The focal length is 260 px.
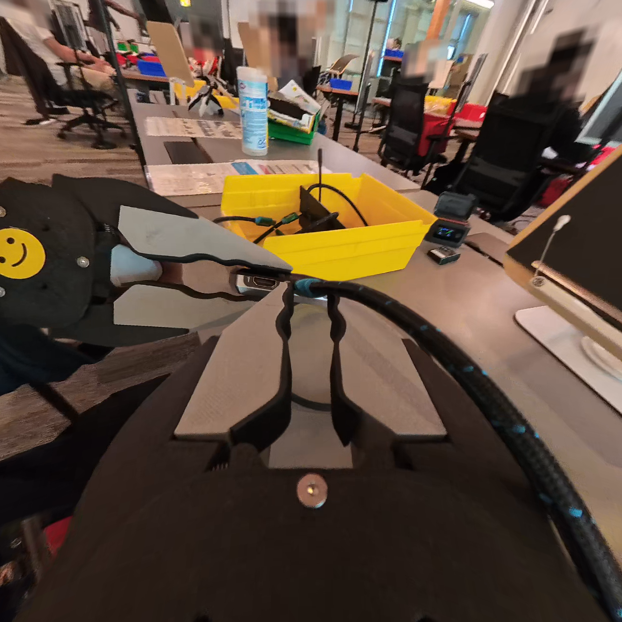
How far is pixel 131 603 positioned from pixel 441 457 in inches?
2.37

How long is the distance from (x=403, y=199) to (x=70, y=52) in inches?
163.93

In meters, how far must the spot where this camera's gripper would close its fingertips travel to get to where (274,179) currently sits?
0.38

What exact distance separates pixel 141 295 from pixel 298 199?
0.41m

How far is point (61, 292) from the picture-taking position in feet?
0.46

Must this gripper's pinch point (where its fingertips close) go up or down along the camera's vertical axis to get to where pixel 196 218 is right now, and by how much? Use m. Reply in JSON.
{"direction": "up", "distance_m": 0.040}

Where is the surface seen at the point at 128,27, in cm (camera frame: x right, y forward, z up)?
(-299.6, 428.2, 466.0)

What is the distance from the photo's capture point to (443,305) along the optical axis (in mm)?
420

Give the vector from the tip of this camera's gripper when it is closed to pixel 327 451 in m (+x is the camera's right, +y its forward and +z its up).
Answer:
(0.016, 0.089, -0.144)

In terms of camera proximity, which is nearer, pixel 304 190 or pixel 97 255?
pixel 97 255

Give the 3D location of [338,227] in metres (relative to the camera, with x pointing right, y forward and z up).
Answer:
(0.042, 0.408, 0.130)

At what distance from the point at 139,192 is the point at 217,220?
27.7 centimetres

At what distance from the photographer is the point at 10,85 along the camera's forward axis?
14.928 feet

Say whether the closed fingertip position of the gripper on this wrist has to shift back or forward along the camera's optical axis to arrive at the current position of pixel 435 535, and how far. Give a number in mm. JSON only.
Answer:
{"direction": "back", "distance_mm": 109}

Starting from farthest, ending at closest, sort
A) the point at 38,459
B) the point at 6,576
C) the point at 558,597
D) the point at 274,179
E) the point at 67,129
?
the point at 67,129 → the point at 274,179 → the point at 38,459 → the point at 6,576 → the point at 558,597

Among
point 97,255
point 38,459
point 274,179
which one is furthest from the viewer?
point 274,179

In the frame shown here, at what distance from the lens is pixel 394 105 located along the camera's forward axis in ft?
7.60

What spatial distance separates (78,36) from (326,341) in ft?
13.49

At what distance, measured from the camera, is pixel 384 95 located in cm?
468.4

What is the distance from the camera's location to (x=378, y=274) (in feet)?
1.51

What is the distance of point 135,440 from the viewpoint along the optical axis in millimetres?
62

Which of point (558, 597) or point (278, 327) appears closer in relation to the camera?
point (558, 597)

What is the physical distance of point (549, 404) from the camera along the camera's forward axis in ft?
1.01

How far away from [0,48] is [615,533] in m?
5.07

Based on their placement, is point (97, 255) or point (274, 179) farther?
point (274, 179)

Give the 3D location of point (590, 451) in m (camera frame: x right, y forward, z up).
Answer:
(0.291, 0.271, -0.146)

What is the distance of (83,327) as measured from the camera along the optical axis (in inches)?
5.80
